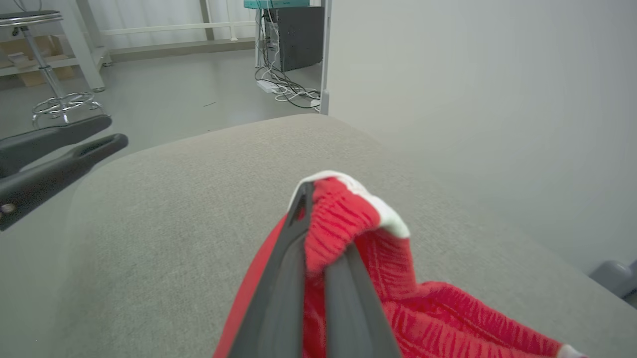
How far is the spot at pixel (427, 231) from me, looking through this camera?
It's 279 mm away.

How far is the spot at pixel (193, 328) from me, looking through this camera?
It's 196 mm away.

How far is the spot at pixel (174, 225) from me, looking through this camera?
It's 281 mm away.

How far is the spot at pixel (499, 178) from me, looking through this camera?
It's 537 mm away.

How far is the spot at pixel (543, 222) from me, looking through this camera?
It's 483 mm away.

